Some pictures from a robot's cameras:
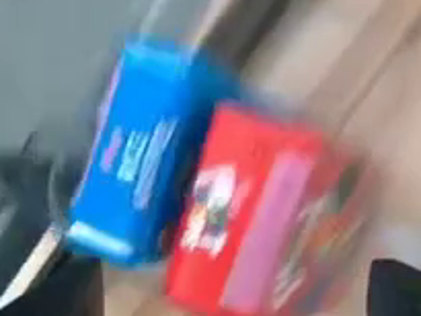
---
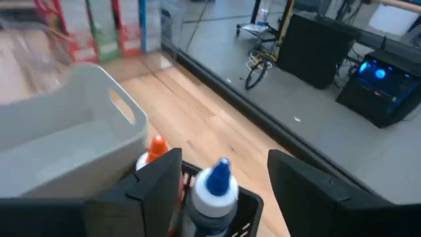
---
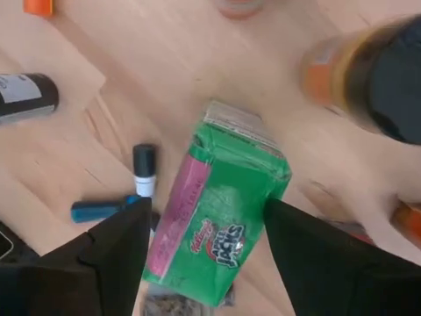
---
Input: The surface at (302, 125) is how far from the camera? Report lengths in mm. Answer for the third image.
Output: 215mm.
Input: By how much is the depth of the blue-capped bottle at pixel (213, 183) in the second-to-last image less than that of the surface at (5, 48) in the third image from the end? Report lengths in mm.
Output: 1379mm.
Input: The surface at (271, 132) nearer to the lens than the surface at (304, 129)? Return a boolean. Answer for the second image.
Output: True
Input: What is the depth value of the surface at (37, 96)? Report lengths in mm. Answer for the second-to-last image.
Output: 223mm.
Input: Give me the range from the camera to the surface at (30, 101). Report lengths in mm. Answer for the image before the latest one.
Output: 221mm.
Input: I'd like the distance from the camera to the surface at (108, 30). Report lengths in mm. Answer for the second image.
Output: 369mm.
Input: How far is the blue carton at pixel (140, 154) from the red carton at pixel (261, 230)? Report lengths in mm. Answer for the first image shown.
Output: 51mm.
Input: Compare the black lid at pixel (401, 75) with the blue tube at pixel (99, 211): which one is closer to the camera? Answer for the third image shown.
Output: The black lid.
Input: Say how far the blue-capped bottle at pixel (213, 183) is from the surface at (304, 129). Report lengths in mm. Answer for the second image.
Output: 1692mm.
